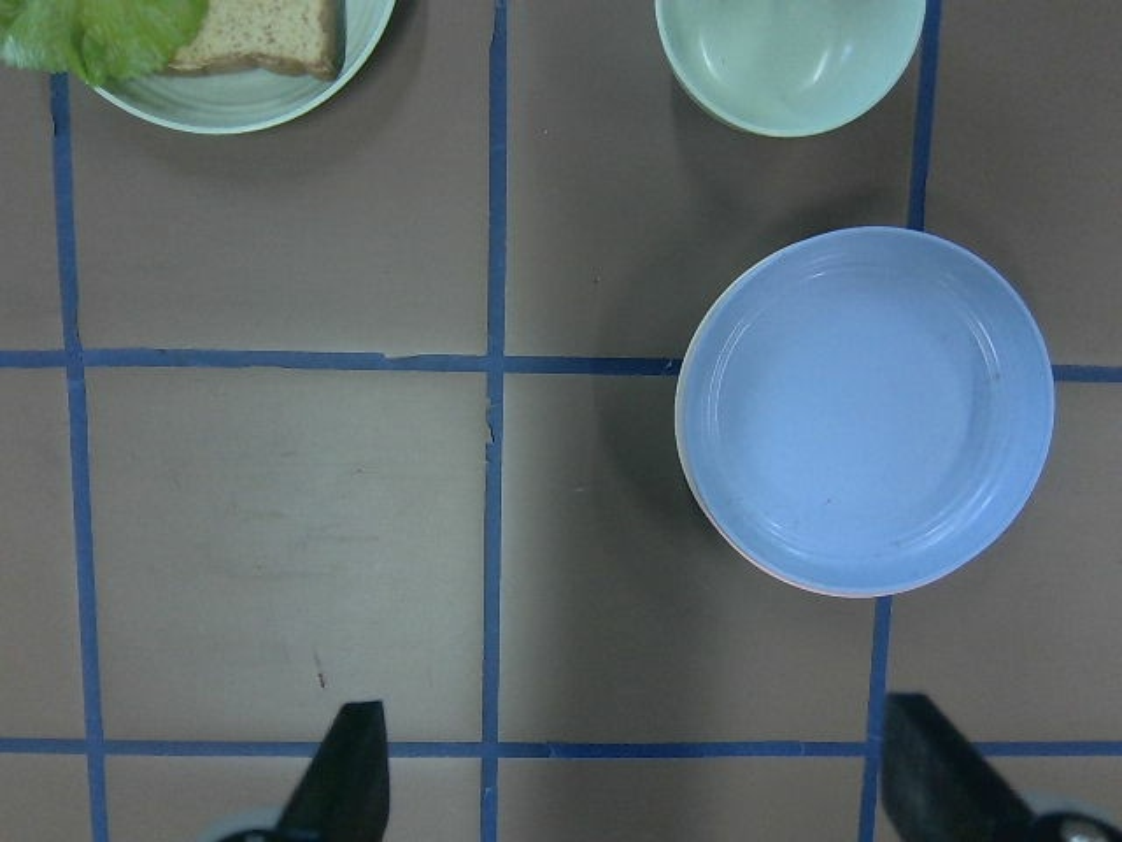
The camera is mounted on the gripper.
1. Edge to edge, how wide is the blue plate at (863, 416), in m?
0.21 m
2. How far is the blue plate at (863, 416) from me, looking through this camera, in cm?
48 cm
